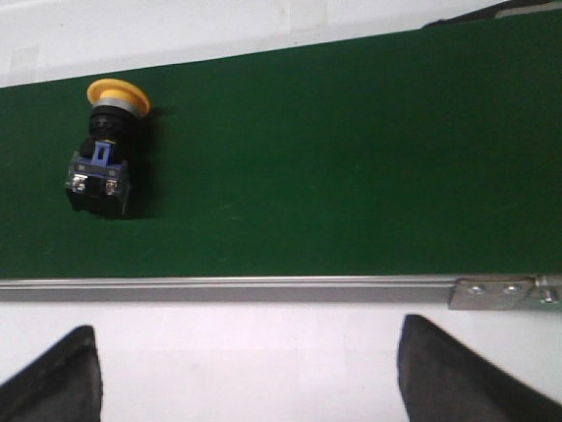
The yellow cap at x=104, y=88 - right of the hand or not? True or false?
False
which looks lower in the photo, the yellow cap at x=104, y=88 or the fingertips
The fingertips
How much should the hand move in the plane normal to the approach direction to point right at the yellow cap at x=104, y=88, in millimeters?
Left by 88 millimeters and up by 45 millimeters
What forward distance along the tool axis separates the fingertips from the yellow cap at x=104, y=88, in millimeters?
Approx. 203 millimeters
